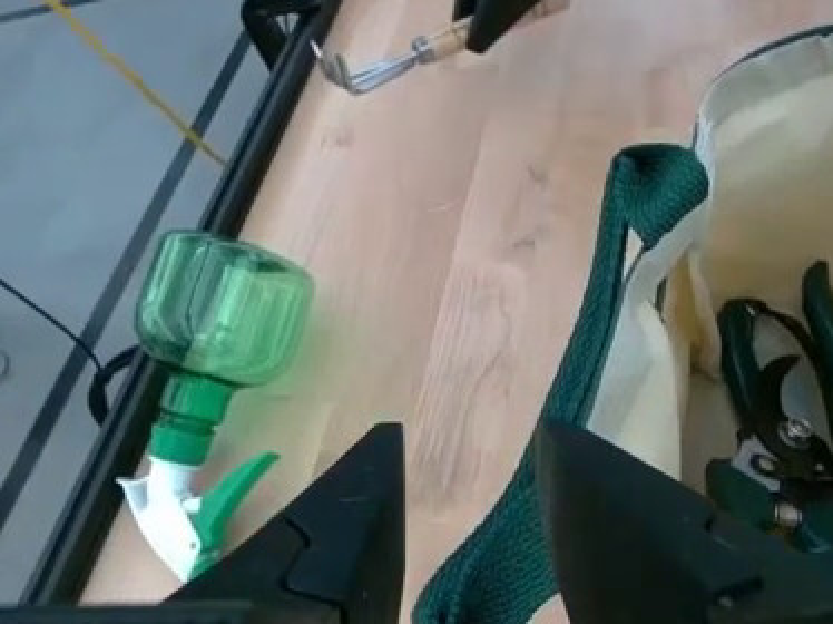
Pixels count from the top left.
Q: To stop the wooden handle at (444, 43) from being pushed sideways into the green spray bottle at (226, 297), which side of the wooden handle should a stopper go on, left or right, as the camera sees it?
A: left
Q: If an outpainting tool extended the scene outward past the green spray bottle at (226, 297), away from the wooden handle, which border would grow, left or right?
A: left
